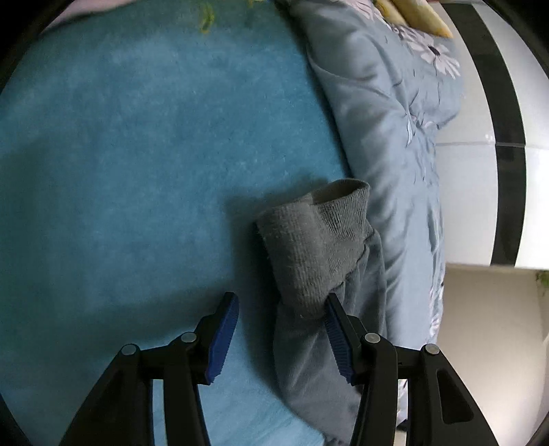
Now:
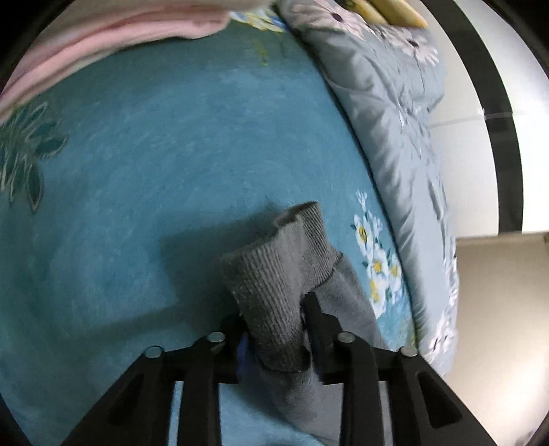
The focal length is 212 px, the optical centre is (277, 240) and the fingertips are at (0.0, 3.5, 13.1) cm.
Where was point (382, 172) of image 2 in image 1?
[371, 197]
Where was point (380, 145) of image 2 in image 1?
[374, 158]
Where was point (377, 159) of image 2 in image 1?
[367, 177]
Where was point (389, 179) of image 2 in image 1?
[378, 209]
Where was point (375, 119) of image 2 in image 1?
[372, 121]
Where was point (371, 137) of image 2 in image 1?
[363, 144]
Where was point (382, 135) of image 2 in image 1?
[379, 144]
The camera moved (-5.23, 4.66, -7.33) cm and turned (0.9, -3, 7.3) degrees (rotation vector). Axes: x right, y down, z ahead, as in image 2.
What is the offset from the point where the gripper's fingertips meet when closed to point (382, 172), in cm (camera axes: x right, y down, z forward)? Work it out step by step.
In image 1: (371, 197)
Lens distortion: too large to triangulate
Depth ≈ 27.8 cm
Right of the camera ≈ 15.9 cm
Down from the camera ≈ -10.3 cm
From the fingertips = (right, down, depth) - fingertips = (15.9, -10.3, 27.8) - (0.0, 3.5, 13.1) = (15.9, -13.8, 14.7) cm
Between the fingers? no
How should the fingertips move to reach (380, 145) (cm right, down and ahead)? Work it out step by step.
In image 1: (374, 158)
Lens distortion: too large to triangulate
Depth ≈ 25.6 cm
Right of the camera ≈ 14.8 cm
Down from the camera ≈ -13.8 cm
From the fingertips = (right, down, depth) - fingertips = (14.8, -13.8, 25.6) - (0.0, 3.5, 13.1) = (14.8, -17.3, 12.5) cm
Between the fingers? no
